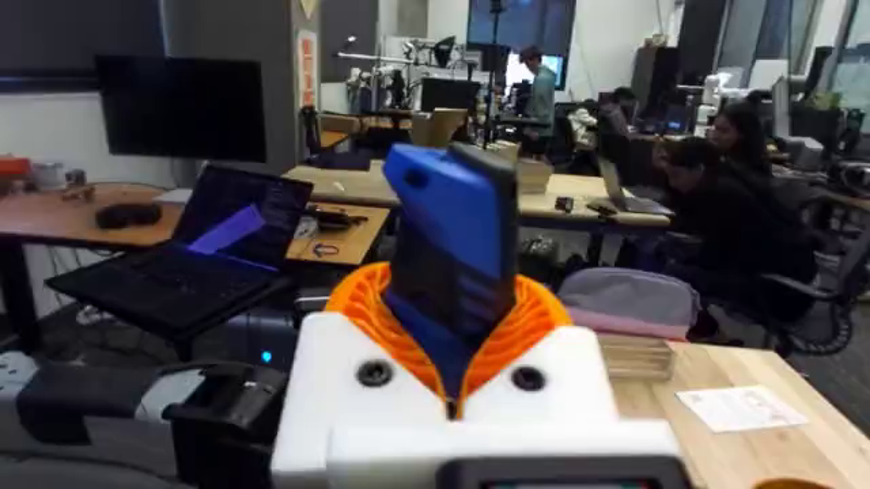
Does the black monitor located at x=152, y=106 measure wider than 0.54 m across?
no
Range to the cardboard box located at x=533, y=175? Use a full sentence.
Measured from the camera, the cardboard box located at x=533, y=175 is 2.275 m away.
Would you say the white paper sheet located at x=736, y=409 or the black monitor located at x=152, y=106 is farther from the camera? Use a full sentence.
Comparing the black monitor located at x=152, y=106 and the white paper sheet located at x=736, y=409, the more distant object is the black monitor.
